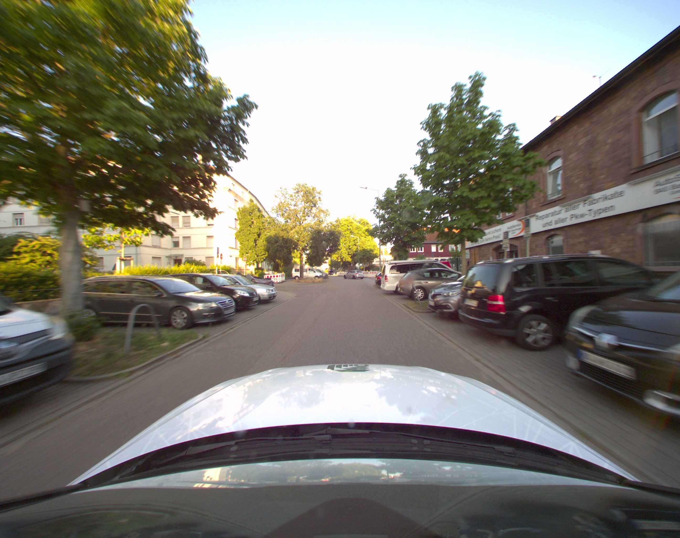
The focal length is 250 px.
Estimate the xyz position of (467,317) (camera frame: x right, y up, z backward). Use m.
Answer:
(2.54, -1.02, -5.25)

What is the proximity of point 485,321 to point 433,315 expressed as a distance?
10.7 feet

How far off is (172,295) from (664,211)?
15145 mm

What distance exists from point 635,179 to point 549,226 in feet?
13.7

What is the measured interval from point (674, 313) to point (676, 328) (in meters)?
0.26

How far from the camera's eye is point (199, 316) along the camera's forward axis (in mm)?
7024

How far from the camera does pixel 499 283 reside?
459cm

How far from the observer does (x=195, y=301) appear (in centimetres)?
707

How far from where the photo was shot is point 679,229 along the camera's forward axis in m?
7.67

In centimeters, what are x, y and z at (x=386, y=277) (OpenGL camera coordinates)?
(233, -57, -1442)

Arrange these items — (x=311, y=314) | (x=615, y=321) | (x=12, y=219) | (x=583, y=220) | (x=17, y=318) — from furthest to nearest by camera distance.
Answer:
(x=12, y=219), (x=583, y=220), (x=311, y=314), (x=17, y=318), (x=615, y=321)

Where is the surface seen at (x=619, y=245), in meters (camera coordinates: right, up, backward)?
(10.19, 0.80, -9.44)

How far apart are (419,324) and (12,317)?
738 centimetres

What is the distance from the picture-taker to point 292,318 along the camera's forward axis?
8332 millimetres

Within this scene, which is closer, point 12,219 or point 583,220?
point 583,220

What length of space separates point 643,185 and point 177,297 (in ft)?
49.3

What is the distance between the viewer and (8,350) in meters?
2.73

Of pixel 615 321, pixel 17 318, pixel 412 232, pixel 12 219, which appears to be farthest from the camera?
pixel 12 219

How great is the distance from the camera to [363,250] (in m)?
53.7

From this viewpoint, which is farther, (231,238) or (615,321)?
(231,238)

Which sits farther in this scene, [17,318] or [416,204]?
[416,204]

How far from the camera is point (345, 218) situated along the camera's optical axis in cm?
7637

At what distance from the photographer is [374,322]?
286 inches
